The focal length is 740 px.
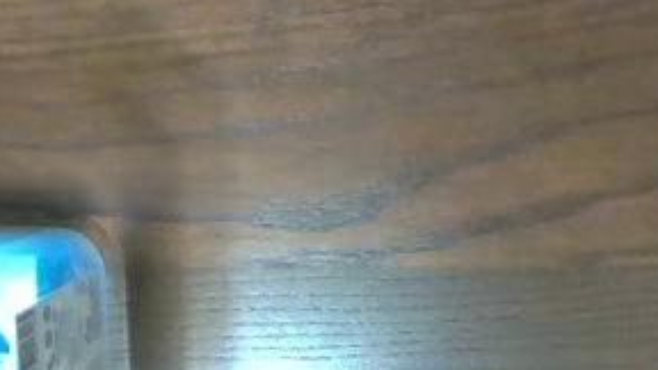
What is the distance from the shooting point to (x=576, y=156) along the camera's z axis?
24.6 centimetres

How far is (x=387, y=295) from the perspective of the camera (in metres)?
0.27

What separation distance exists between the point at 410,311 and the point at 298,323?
0.04 m

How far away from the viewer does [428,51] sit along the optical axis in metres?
0.25

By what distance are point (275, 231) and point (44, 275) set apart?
3.12 inches

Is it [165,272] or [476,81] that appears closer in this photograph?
[476,81]

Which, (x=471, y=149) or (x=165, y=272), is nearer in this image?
(x=471, y=149)

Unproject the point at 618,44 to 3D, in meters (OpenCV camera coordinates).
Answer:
(0.094, -0.046, 0.239)

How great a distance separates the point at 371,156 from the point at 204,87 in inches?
2.60

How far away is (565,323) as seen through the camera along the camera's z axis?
25.4 cm

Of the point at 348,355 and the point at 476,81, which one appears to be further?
the point at 348,355

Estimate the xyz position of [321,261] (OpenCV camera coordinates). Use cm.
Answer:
(-0.3, 2.7, 26.9)

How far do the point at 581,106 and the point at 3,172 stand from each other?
21.7 cm

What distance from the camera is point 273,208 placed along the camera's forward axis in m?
0.27

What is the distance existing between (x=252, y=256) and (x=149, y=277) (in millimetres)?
42

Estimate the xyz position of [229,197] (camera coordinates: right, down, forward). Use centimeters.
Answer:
(-3.6, 0.4, 27.3)

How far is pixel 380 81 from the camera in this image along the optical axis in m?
0.26

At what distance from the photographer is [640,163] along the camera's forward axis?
24.3 cm

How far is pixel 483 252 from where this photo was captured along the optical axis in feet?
0.84

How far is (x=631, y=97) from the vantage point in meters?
0.24

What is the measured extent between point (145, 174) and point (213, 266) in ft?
0.14
